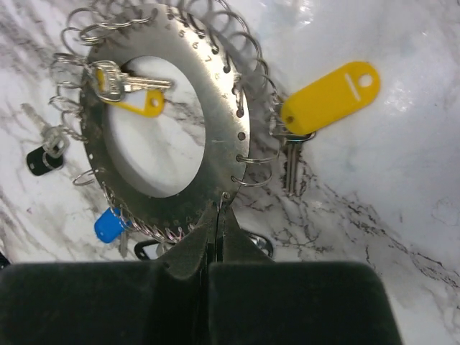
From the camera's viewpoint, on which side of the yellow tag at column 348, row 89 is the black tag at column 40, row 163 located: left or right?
Left
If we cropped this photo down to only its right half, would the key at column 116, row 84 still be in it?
No
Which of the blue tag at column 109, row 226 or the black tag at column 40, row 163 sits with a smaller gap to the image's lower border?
The blue tag
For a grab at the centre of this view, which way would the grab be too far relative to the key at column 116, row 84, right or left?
Right
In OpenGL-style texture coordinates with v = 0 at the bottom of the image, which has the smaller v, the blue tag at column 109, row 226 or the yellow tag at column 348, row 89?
The blue tag
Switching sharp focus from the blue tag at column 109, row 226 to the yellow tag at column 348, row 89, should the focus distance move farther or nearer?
Nearer
